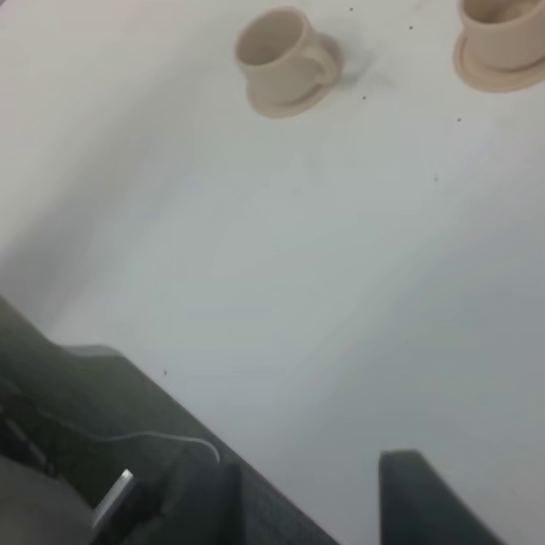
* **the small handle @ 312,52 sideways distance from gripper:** 0.036m to the right
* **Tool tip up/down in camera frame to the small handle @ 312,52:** up
